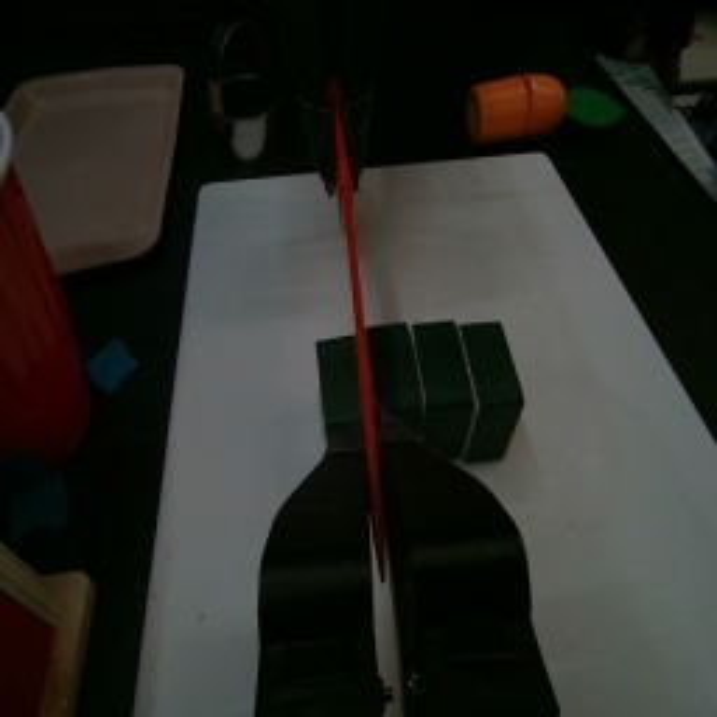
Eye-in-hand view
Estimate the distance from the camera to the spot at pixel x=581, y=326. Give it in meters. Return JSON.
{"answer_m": 0.262}
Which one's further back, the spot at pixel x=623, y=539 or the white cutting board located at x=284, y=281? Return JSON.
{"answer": "white cutting board located at x=284, y=281"}
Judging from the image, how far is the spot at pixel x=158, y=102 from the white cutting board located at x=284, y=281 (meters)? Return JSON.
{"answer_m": 0.249}
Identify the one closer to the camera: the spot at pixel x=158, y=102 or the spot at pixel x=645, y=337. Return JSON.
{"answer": "spot at pixel x=645, y=337"}
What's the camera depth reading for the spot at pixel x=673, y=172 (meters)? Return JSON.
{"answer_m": 0.356}
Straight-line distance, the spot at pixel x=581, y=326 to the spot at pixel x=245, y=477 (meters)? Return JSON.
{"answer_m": 0.206}
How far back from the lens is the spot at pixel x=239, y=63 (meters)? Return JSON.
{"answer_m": 0.375}
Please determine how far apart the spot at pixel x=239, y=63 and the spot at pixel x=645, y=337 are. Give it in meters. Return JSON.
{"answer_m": 0.353}
